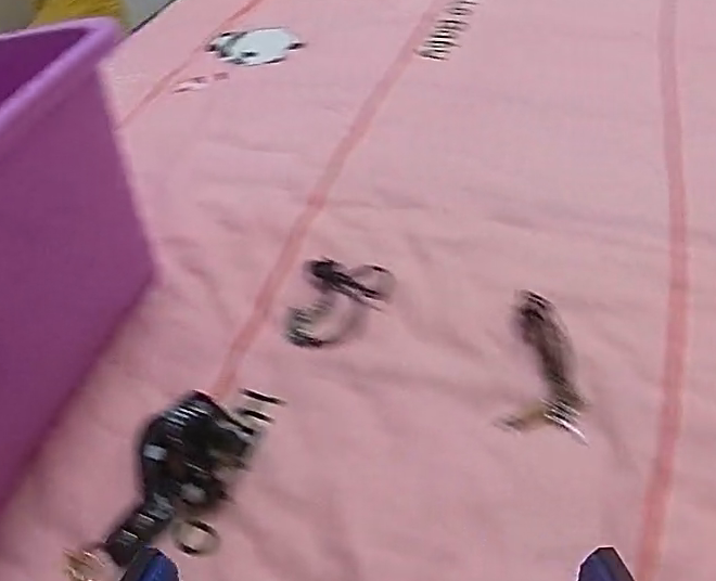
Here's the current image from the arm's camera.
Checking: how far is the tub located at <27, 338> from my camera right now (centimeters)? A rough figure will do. 34 centimetres
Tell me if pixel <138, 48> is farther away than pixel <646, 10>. Yes
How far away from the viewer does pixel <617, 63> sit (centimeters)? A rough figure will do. 56 centimetres
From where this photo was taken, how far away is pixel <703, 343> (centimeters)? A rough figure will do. 33 centimetres
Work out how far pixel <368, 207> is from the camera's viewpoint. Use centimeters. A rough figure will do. 46 centimetres
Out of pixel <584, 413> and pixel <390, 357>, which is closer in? Pixel <584, 413>
